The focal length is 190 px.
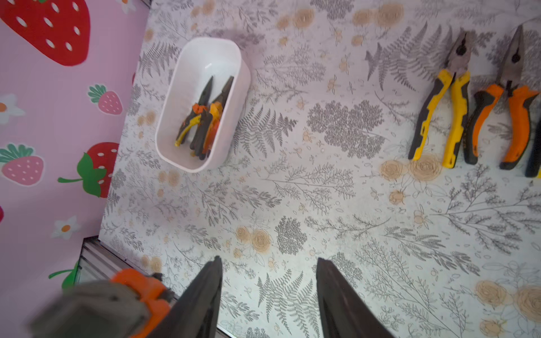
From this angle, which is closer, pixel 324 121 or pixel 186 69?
pixel 324 121

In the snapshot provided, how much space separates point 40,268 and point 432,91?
952 millimetres

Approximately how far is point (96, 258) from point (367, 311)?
0.772 meters

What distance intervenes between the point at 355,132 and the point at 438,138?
0.107m

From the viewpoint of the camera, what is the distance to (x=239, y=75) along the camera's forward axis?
343 mm

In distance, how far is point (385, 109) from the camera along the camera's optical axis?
0.299 metres

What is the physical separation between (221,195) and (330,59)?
12.96 inches

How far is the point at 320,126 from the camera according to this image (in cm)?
34.0

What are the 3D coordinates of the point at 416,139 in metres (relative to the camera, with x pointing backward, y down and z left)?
(-0.270, -0.035, -0.214)

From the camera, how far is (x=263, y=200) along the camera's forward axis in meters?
0.373

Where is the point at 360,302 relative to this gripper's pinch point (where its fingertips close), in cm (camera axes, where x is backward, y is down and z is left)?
(2.7, -0.5, -3.3)

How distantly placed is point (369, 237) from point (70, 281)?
840mm

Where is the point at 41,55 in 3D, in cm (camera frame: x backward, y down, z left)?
(-43.5, -23.5, 51.5)

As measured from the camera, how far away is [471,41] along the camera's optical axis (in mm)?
262

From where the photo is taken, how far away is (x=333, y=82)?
338 mm

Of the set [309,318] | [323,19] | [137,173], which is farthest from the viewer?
[137,173]

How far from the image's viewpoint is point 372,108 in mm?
307

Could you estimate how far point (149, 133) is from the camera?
53.8 centimetres

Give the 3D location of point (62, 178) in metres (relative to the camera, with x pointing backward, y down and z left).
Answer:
(-0.513, 0.033, 0.550)

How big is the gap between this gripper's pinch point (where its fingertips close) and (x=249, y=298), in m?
0.331

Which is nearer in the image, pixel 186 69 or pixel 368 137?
pixel 368 137

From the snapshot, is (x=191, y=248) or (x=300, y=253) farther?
(x=191, y=248)

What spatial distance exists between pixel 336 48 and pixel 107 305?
0.430 metres

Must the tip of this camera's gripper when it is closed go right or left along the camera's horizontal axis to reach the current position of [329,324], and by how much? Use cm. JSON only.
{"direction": "right", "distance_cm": 2.6}

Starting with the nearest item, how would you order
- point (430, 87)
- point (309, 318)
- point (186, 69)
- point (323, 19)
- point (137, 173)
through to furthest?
point (430, 87)
point (309, 318)
point (323, 19)
point (186, 69)
point (137, 173)

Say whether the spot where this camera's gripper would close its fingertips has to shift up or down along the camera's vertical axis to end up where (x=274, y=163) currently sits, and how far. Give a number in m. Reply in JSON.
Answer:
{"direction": "up", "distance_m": 0.055}

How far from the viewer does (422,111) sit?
0.271 meters
